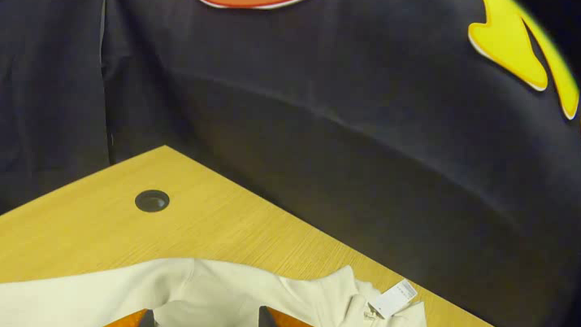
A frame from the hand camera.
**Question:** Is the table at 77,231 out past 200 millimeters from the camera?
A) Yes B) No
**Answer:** A)

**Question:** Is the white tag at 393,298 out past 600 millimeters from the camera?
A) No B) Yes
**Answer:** A)

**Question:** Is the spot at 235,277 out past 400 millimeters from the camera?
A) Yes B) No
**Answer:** B)

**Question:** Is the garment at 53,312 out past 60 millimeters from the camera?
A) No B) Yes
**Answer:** B)

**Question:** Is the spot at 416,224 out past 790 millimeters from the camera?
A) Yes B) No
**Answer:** B)

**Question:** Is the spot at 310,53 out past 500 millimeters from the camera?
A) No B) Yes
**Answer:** A)

